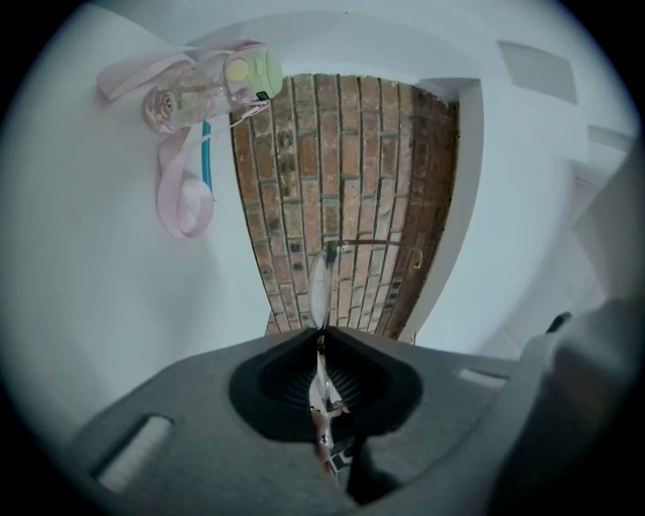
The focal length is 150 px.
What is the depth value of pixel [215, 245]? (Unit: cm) 30.2
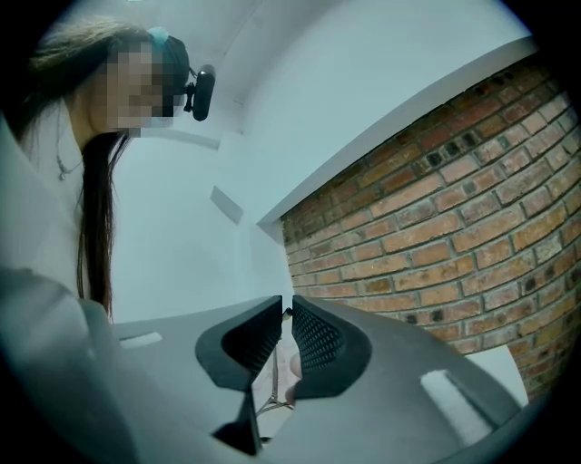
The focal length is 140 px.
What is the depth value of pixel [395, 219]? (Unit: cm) 37.1
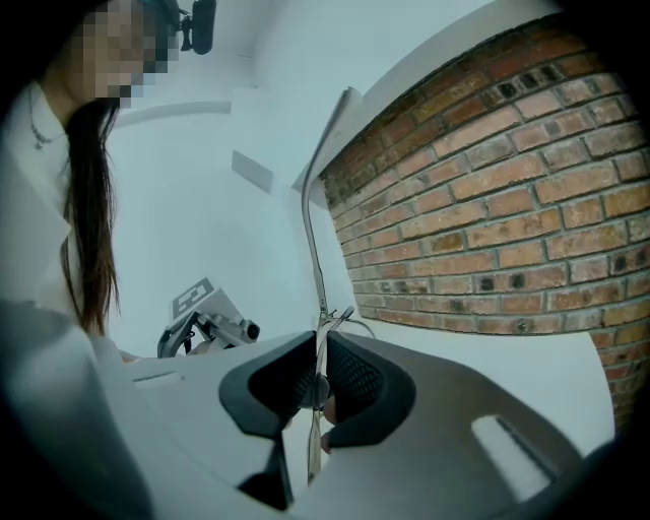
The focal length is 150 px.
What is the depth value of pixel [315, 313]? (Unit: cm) 63.9
